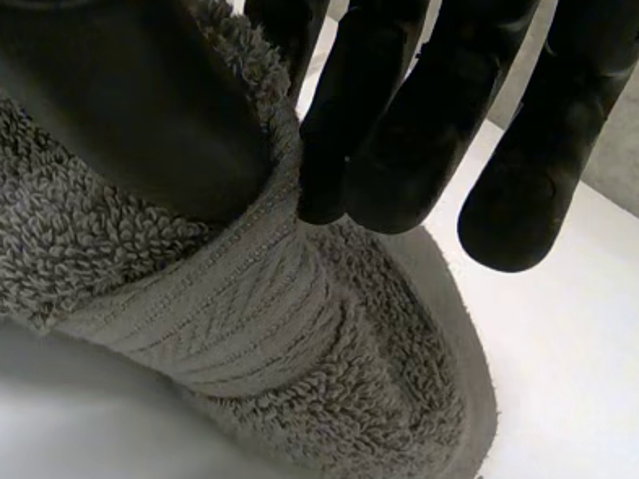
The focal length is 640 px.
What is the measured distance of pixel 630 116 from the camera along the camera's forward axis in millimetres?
598

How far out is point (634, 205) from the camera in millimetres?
606

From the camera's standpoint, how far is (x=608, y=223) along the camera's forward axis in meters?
0.541

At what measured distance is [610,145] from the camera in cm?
61.0
